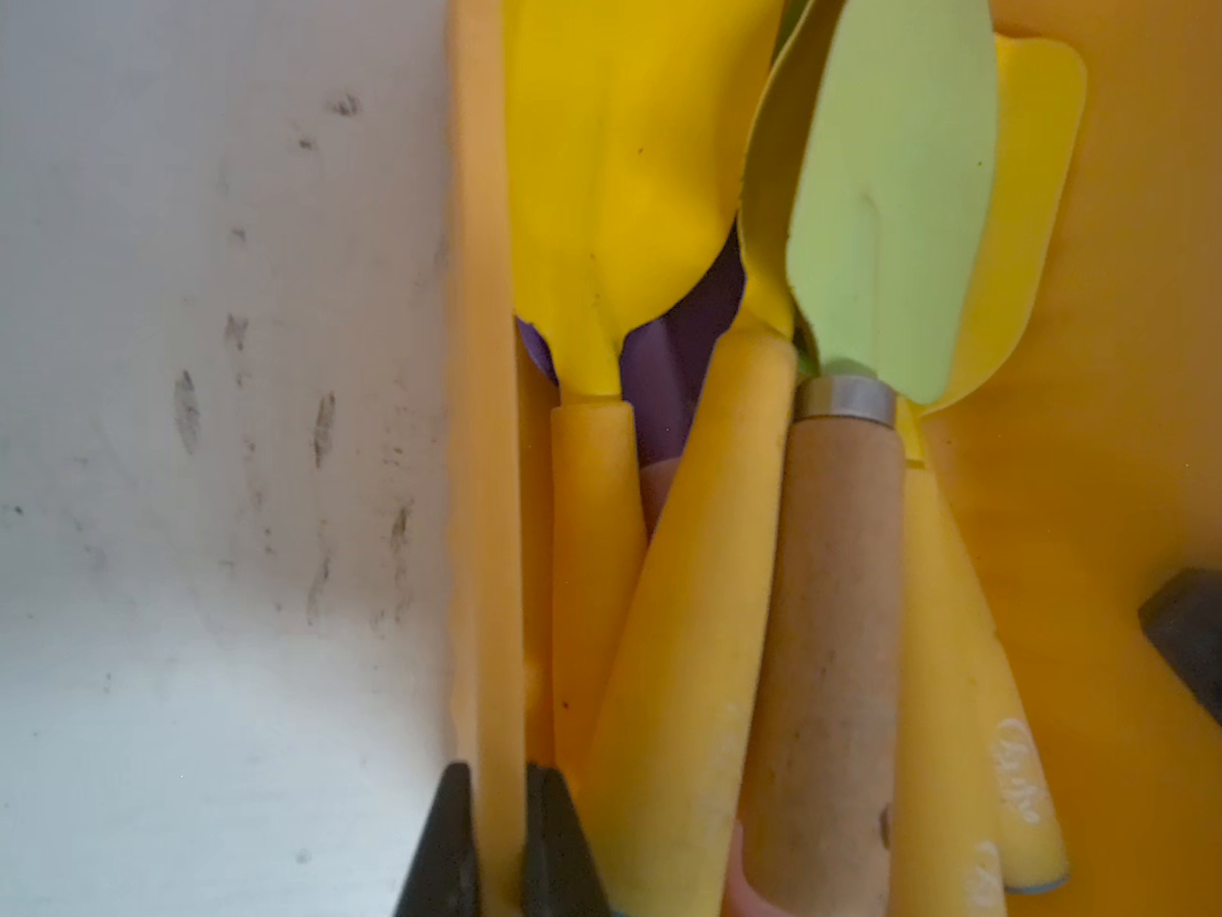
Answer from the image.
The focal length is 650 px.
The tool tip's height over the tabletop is 4.8 cm.
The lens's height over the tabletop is 14.0 cm.
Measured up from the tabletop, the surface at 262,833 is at 0.0 cm.
